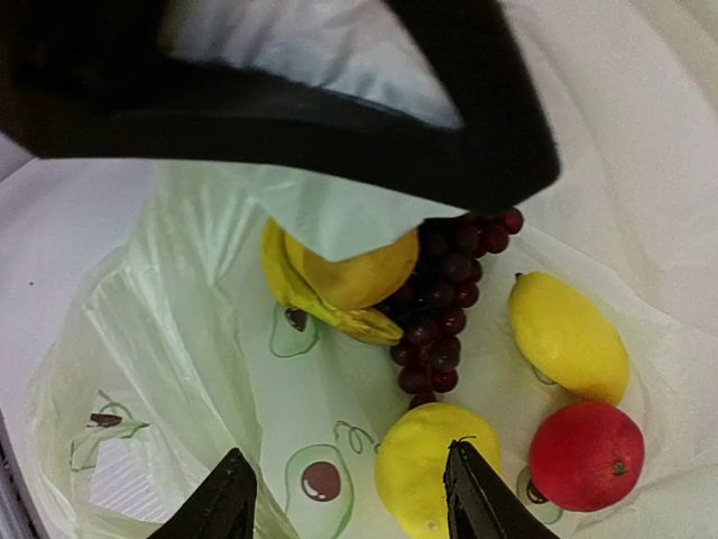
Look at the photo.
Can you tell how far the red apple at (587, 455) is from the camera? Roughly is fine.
around 182 millimetres
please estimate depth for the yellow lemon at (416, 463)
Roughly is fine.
around 174 millimetres
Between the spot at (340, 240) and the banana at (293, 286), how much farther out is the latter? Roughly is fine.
around 147 millimetres
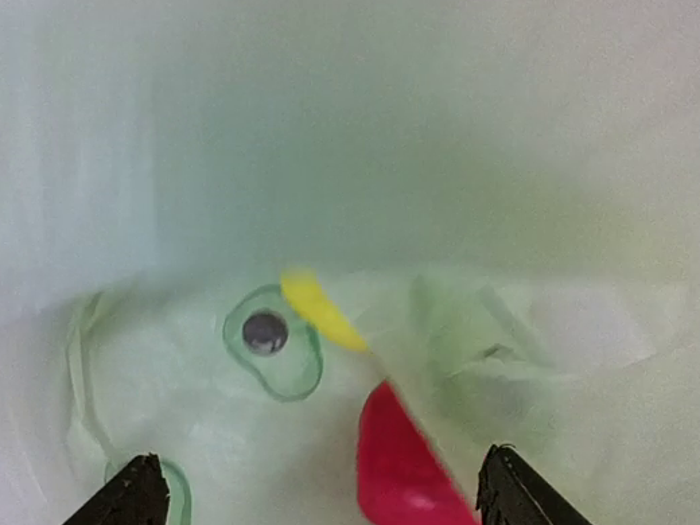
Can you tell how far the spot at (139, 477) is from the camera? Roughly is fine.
around 81 millimetres
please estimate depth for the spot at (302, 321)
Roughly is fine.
around 238 millimetres
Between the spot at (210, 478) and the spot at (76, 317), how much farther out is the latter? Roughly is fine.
around 37 millimetres
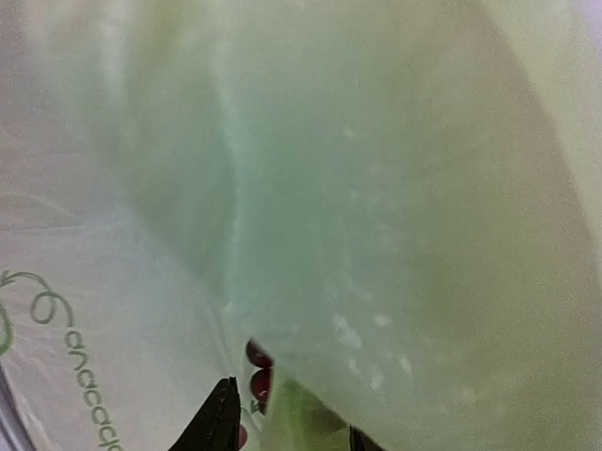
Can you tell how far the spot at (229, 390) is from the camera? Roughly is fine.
around 84 millimetres
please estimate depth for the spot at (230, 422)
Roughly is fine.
around 78 millimetres
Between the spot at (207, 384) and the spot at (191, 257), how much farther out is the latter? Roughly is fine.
around 29 millimetres
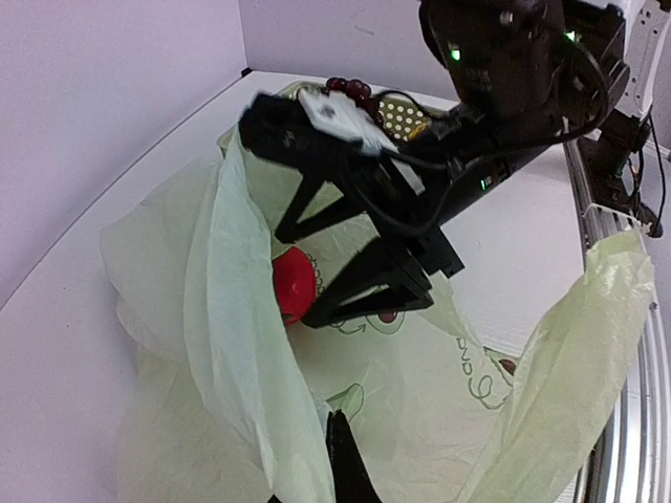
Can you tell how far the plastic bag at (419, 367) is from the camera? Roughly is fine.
around 286 millimetres
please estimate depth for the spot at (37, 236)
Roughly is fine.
around 428 millimetres
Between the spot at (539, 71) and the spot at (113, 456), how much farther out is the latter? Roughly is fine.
around 122 millimetres
